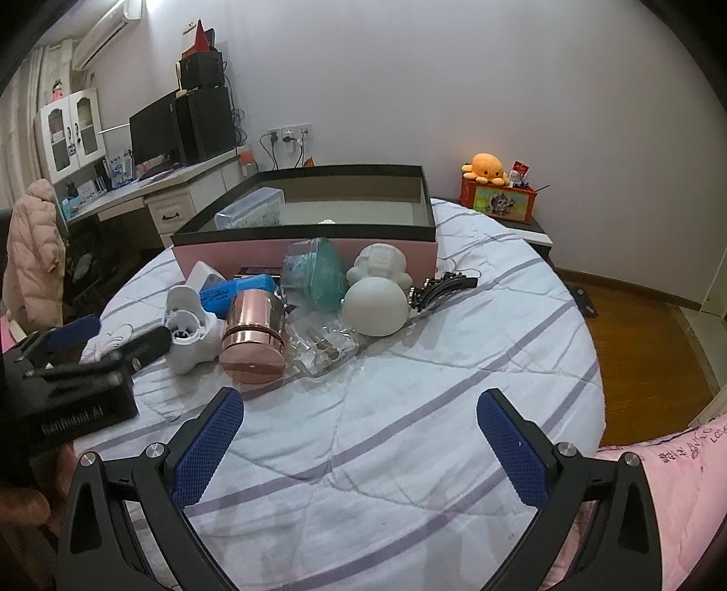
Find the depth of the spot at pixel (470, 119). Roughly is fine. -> about 996 millimeters
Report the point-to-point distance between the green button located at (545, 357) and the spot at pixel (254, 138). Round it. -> not in this picture
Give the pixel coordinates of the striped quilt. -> (409, 432)
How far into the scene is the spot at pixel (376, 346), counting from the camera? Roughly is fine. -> about 202 millimeters
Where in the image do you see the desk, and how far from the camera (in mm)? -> (150, 191), 913 millimeters
